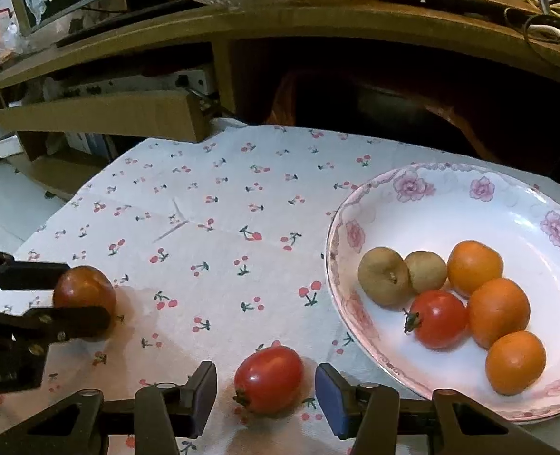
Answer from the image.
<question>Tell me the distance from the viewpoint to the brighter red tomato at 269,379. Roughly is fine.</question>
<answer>roughly 121 mm</answer>
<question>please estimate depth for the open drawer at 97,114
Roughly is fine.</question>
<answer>roughly 371 mm</answer>
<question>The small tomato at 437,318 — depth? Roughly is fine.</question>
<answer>roughly 130 mm</answer>
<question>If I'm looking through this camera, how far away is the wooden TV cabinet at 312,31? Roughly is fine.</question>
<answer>roughly 244 mm</answer>
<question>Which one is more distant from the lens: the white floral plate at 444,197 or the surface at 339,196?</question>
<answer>the surface at 339,196</answer>
